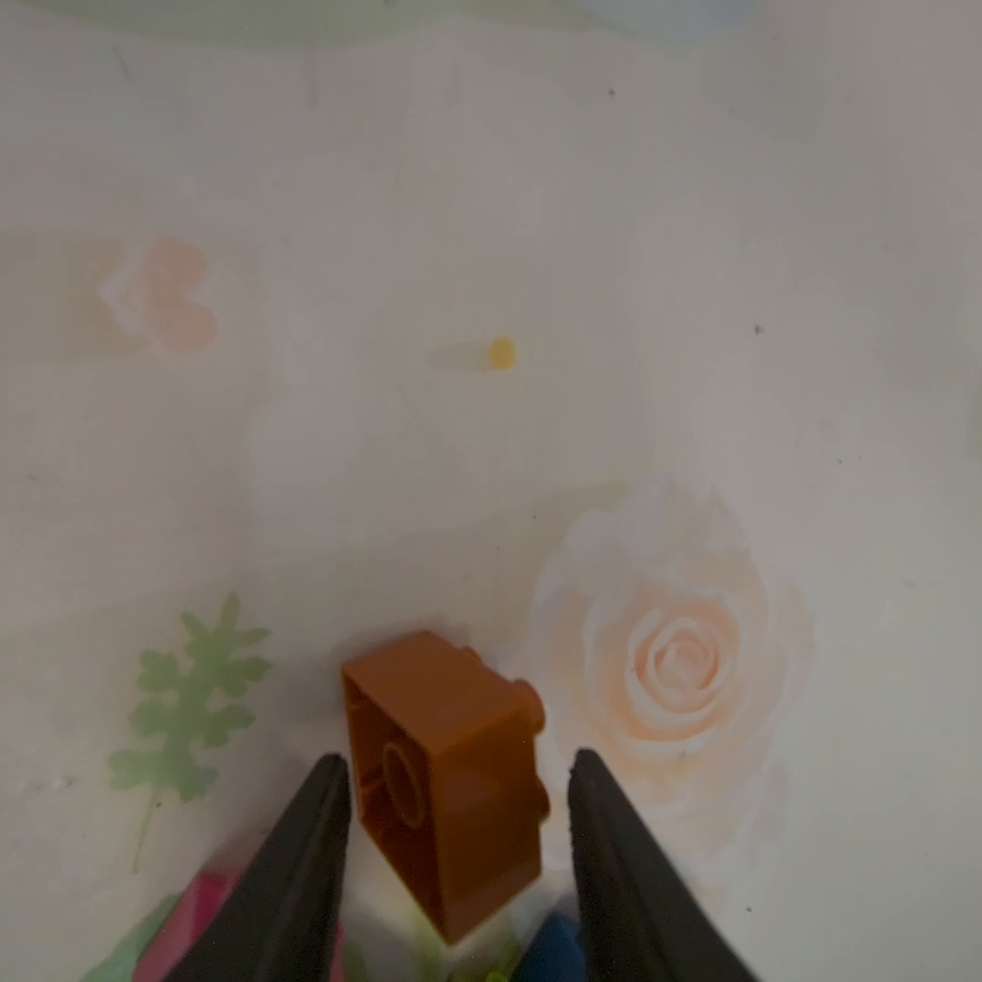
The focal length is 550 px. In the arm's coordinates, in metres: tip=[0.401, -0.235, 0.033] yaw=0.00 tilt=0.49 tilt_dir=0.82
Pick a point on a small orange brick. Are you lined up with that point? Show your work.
Small orange brick: at (442, 722)
Where the gripper would land: (463, 786)
Offset right in the picture ≈ -0.007 m
Offset up in the picture ≈ 0.016 m
Picture right, in the arm's axes = (cos(yaw), sin(yaw)) = (cos(0.00), sin(0.00)) = (1.000, 0.000)
Picture up, in the arm's axes = (-sin(yaw), cos(yaw)) = (0.000, 1.000)
Move = offset right · picture right + offset up · picture up = -0.007 · (1.000, 0.000) + 0.016 · (0.000, 1.000) = (-0.007, 0.016) m
New position = tip + move = (0.401, -0.235) + (-0.007, 0.016) = (0.394, -0.219) m
Length of the move = √((-0.007)² + 0.016²) = 0.017 m
Lined up (within 0.02 m)? 0.017 < 0.02, so yes
